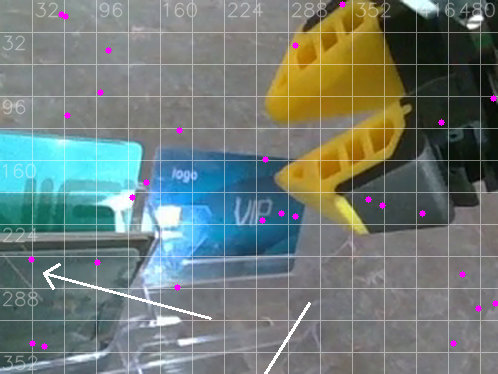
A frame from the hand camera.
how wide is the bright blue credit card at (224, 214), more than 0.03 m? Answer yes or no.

yes

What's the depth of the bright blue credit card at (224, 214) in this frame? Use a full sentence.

The range from the camera to the bright blue credit card at (224, 214) is 0.284 m.

